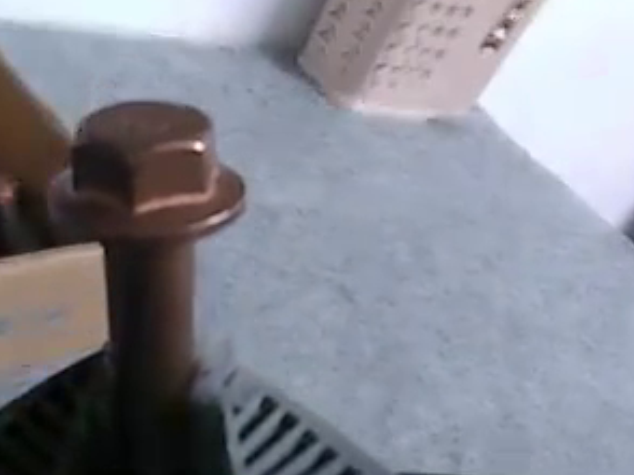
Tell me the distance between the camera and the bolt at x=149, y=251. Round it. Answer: Looks like 10 cm.
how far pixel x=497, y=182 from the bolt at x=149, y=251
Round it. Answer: Roughly 59 cm in a straight line.
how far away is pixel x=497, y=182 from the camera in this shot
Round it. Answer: About 67 cm from the camera.
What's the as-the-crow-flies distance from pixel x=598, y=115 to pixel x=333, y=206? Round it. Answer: Roughly 52 cm in a straight line.
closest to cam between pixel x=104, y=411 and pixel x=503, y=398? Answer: It's pixel x=104, y=411.
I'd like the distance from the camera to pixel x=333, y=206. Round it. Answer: About 53 cm from the camera.
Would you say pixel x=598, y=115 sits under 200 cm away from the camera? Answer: Yep
